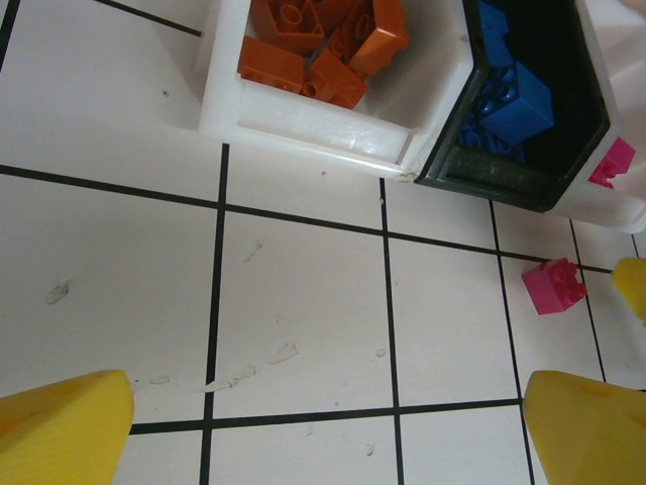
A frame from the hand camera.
Input: Scanning the photo bottom row first and moving up, which gets encountered earlier, the blue brick at (x=515, y=103) or the blue lego at (x=492, y=19)?
Output: the blue brick
Input: If you pan a magnifier upward starting at the photo's bottom edge, which of the pink lego at (x=555, y=290) or the blue brick at (x=515, y=103) does it pass over first?
Output: the pink lego
Input: To make the orange-brown lego at (x=288, y=24)'s bounding box enclose the pink lego at (x=555, y=290) as well, do you extend it on the left or right side?
Output: right
Input: Suppose each object is pasted where the other one was. Is the orange-brown lego at (x=288, y=24) now to the right or left of the pink lego at (x=555, y=290)?
Output: right
Input: To look directly at the blue lego at (x=492, y=19), should a person sharing the camera's viewpoint turn left or right?
Output: right
Input: After a left-right mirror of this image, would the blue lego at (x=492, y=19) sit in the right or left half?
Output: left
